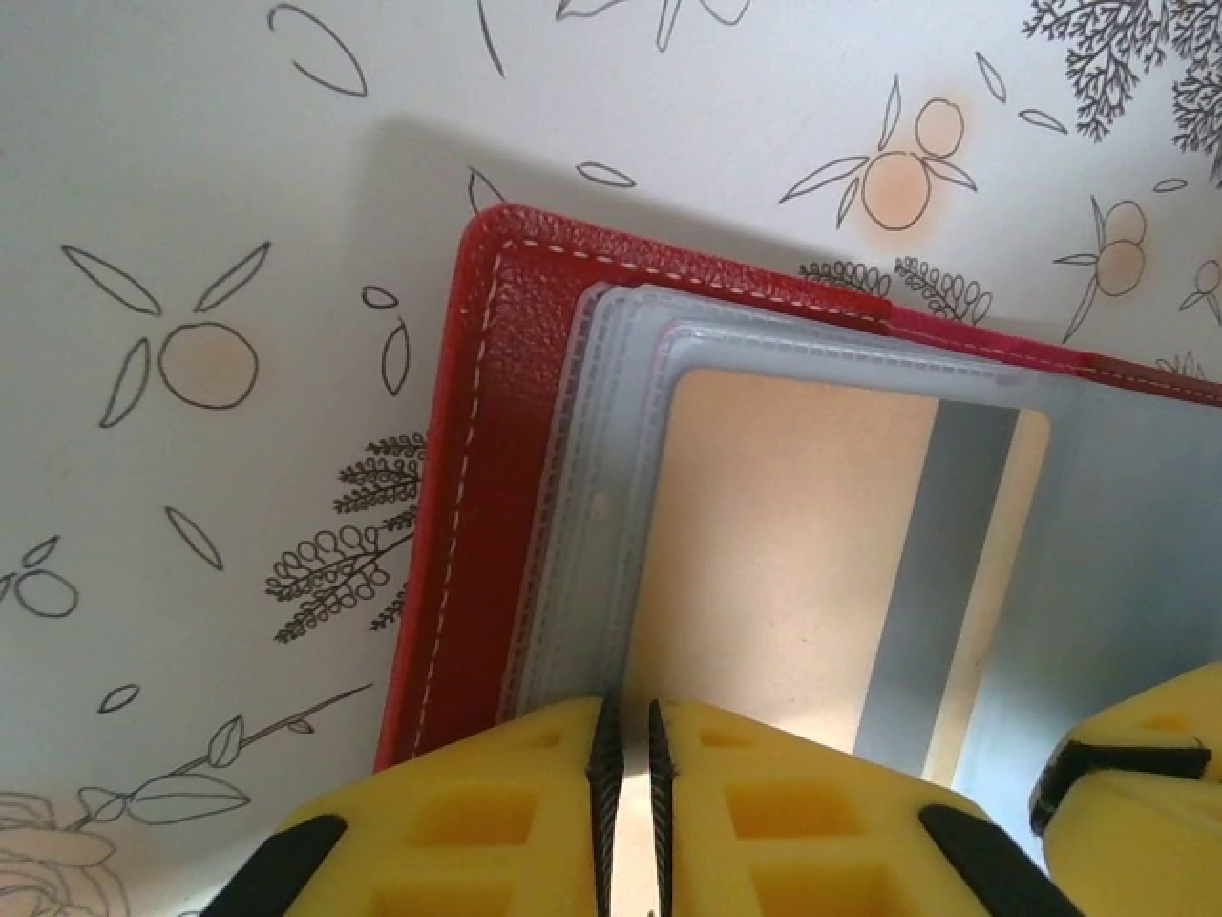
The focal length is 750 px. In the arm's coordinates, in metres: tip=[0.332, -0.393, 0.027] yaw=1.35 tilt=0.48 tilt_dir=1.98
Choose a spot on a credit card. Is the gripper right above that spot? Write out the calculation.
Credit card: pixel (802, 554)
Spot straight below the gripper: (631, 732)
Gap right in the image ≈ 0.023 m
Gap up in the image ≈ 0.021 m
Image right, in the arm's axes = (cos(yaw), sin(yaw)) = (cos(1.35), sin(1.35)) = (0.219, 0.976)
Image up, in the arm's axes = (-sin(yaw), cos(yaw)) = (-0.976, 0.219)
Move = gap right × image right + gap up × image up = 0.023 × (0.219, 0.976) + 0.021 × (-0.976, 0.219) = (-0.015, 0.027) m
New position = tip + move = (0.332, -0.393) + (-0.015, 0.027) = (0.317, -0.366) m
Distance to move = √((-0.015)² + 0.027²) = 0.031 m
Lined up (within 0.02 m)? 0.031 ≥ 0.02, so no
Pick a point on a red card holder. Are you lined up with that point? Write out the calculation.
Red card holder: pixel (478, 497)
Spot straight below the gripper: (631, 732)
Gap right in the image ≈ -0.018 m
Gap up in the image ≈ 0.033 m
Image right, in the arm's axes = (cos(yaw), sin(yaw)) = (cos(1.35), sin(1.35)) = (0.219, 0.976)
Image up, in the arm's axes = (-sin(yaw), cos(yaw)) = (-0.976, 0.219)
Move = gap right × image right + gap up × image up = -0.018 × (0.219, 0.976) + 0.033 × (-0.976, 0.219) = (-0.036, -0.010) m
New position = tip + move = (0.332, -0.393) + (-0.036, -0.010) = (0.296, -0.403) m
Distance to move = √((-0.036)² + (-0.010)²) = 0.037 m
Lined up (within 0.02 m)? 0.037 ≥ 0.02, so no
